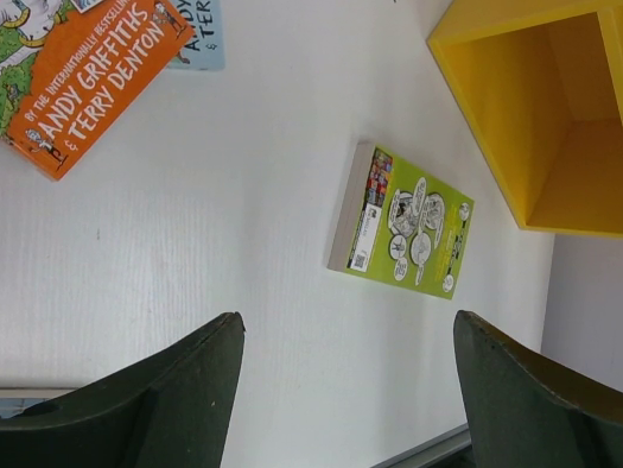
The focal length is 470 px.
1. If the green book at (405, 221) were moved farther out on its current side of the gripper, which way would it go in the image, right or left?
Right
2. Of the orange book at (57, 55) or the green book at (405, 221), which one would someone be wrong to call the one on the left in this photo?
The green book
3. If the robot turned its wrist camera as little as possible so that the orange book at (57, 55) just slipped out of view, would it turn left or right?
Right
4. Suppose a leash fixed at the camera lets a toy go as far as the green book at (405, 221) at most. Could the toy get to the orange book at (57, 55)?
Yes
5. If paint floods the photo upward from the bottom, does the orange book at (57, 55) stay clear of it longer than the green book at (405, 221)?
Yes
